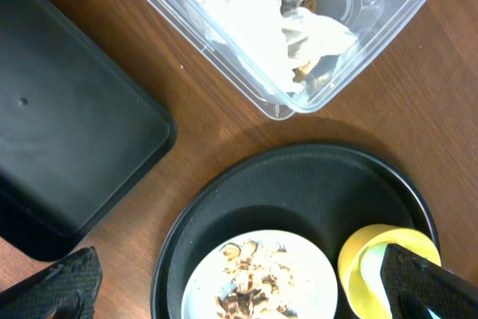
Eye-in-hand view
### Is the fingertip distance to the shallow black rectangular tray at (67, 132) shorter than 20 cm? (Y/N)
N

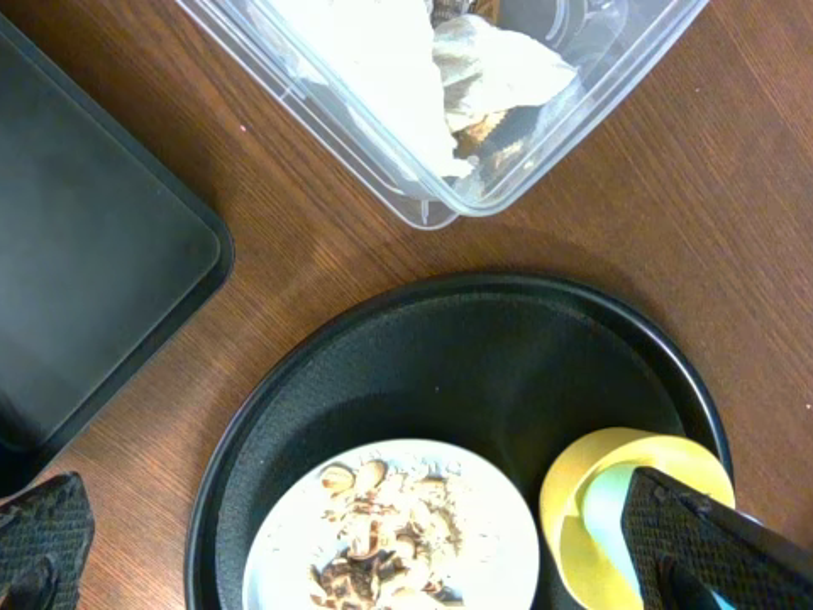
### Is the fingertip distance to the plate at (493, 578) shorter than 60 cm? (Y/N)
Y

